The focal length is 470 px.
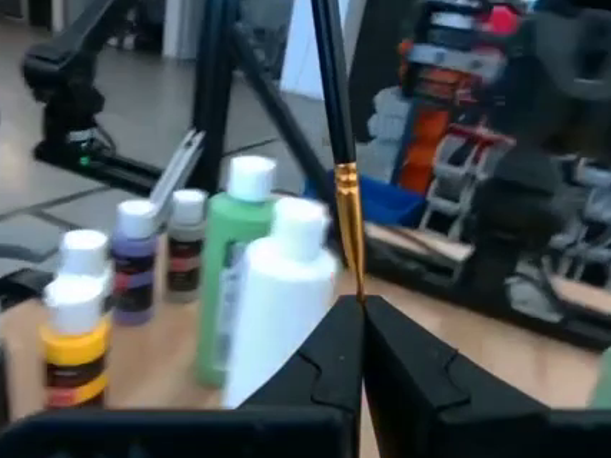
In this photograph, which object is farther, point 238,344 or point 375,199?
point 375,199

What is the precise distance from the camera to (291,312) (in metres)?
0.234

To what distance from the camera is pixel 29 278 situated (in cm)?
40.2

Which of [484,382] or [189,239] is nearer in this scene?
[484,382]

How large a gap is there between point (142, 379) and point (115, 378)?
0.018 m

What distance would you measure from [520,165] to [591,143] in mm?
245

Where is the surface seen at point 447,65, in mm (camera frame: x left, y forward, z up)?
(-81, 265, 94)

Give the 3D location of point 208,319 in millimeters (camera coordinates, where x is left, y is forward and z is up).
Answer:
(66, 317, -62)

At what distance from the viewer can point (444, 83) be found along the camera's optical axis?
27.0 centimetres

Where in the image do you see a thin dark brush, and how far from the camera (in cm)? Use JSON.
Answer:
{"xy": [332, 110], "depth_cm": 9.7}

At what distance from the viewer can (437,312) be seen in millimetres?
485

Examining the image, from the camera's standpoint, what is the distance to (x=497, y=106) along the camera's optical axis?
24.2 centimetres

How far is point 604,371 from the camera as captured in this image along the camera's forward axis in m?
0.223

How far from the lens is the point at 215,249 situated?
0.969 ft

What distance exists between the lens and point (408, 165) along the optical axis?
241.3 centimetres

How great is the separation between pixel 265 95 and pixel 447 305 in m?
0.307

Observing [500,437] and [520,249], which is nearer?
[500,437]

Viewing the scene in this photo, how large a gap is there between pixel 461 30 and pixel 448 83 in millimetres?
29
